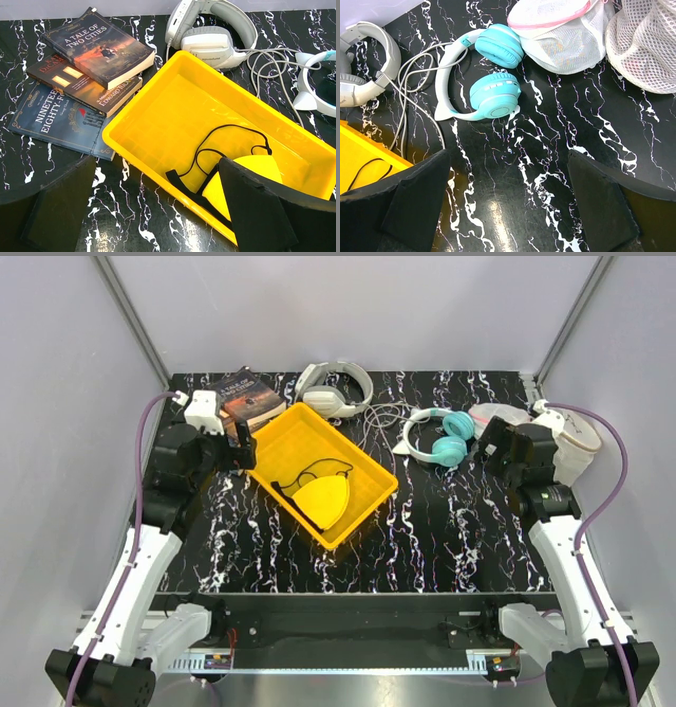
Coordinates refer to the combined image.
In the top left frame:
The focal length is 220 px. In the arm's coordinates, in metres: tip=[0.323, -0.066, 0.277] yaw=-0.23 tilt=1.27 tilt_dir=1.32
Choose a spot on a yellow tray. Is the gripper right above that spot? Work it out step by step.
Yellow tray: at (176, 110)
Where the gripper would land: (148, 202)
Offset right in the picture ~ 0.052 m
Offset up in the picture ~ 0.184 m
Picture right, in the arm's axes = (cos(yaw), sin(yaw)) = (cos(-0.23), sin(-0.23)) = (0.974, -0.228)
Picture up, in the arm's axes = (-sin(yaw), cos(yaw)) = (0.228, 0.974)
Move = offset right * picture right + offset up * picture up = 0.052 * (0.974, -0.228) + 0.184 * (0.228, 0.974) = (0.093, 0.167) m
Target = tip + move = (0.323, -0.066) + (0.093, 0.167) = (0.416, 0.101) m
Length of the move = sqrt(0.093**2 + 0.167**2) = 0.191 m
Lined up (within 0.02 m)? 0.191 >= 0.02, so no
